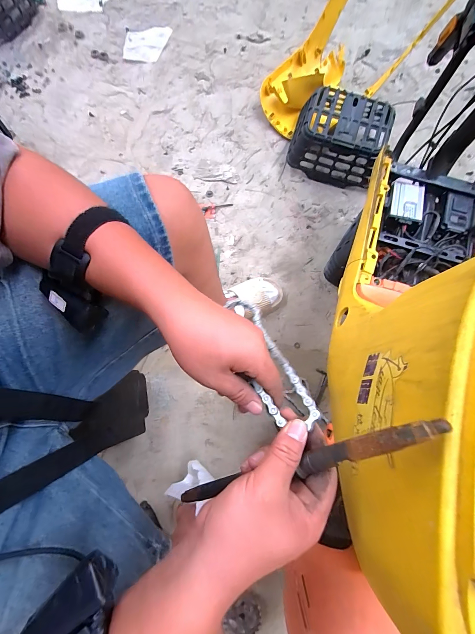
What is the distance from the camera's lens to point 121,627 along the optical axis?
194 millimetres

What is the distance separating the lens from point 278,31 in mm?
1263

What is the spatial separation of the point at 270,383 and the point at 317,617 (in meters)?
0.359

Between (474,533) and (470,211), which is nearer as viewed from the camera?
(474,533)

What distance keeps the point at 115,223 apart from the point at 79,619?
0.315 meters

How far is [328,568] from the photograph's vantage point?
379 millimetres

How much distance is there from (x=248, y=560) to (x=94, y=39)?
172.4 cm

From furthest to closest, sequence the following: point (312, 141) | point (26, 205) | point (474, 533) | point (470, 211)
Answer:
1. point (312, 141)
2. point (470, 211)
3. point (26, 205)
4. point (474, 533)

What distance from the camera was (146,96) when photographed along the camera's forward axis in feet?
3.484

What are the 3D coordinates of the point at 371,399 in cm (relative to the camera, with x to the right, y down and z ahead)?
(14.5, 8.8, 29.9)

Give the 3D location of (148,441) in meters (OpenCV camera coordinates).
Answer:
(-0.241, 0.336, 0.750)

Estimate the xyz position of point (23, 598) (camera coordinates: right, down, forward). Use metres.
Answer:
(-0.197, 0.259, 0.255)

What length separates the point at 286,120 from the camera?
3.467 feet

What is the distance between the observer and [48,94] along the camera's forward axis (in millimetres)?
1043

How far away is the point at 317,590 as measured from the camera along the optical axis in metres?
0.378

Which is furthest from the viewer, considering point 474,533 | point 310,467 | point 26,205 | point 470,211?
point 470,211

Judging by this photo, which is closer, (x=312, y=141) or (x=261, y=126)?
(x=312, y=141)

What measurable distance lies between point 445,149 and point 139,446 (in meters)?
1.041

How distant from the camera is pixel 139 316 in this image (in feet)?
1.296

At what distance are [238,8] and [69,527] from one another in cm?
186.9

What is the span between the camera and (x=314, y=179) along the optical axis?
995 millimetres

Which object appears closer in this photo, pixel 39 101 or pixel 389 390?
pixel 389 390

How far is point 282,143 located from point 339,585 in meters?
1.212
